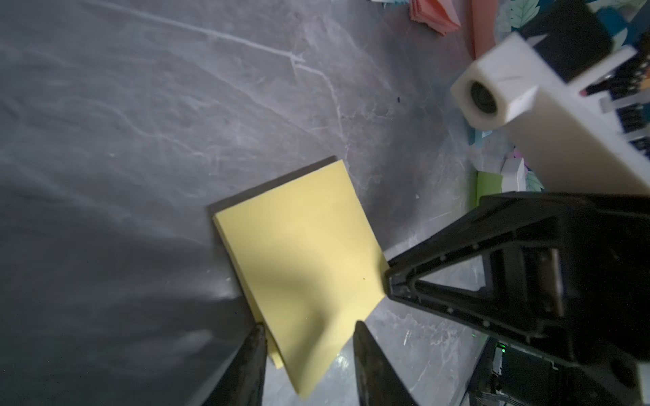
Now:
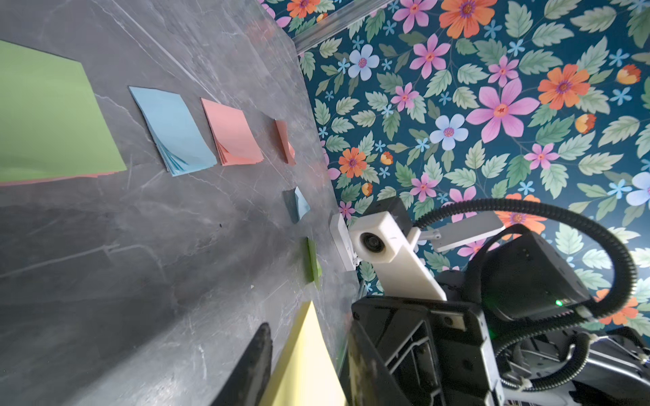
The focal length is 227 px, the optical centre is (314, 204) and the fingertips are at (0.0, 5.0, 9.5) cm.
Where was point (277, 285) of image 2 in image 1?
[440, 211]
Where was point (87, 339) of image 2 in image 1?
[268, 157]
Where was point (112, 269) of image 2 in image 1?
[295, 87]
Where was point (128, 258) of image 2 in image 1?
[311, 84]
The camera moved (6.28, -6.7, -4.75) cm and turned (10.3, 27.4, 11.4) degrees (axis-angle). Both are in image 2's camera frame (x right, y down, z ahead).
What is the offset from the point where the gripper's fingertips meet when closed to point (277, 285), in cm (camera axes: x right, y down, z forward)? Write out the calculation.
Match in image 1: (440, 211)
Lens distortion: small, but non-square pixels can throw off triangulation
Depth by eye ~ 31.3 cm
Right of the camera ~ -5.1 cm
Down from the camera ~ 10.4 cm
From the fingertips = (right, down, depth) - fingertips = (-5.1, 10.4, 31.3) - (0.0, 5.0, 9.5) = (-5.1, 5.4, 21.8) cm
Would the fingertips close on that exact spot? no
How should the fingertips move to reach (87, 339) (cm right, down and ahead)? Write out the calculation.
Match in image 1: (268, 157)
Lens distortion: small, but non-square pixels can throw off triangulation
Depth by eye ~ 13.1 cm
Right of the camera ~ -13.1 cm
Down from the camera ~ 7.3 cm
From the fingertips = (right, down, depth) - fingertips = (-13.1, 7.3, 13.1) - (0.0, 5.0, 9.5) = (-13.1, 2.3, 3.6) cm
Would the fingertips close on that exact spot? no
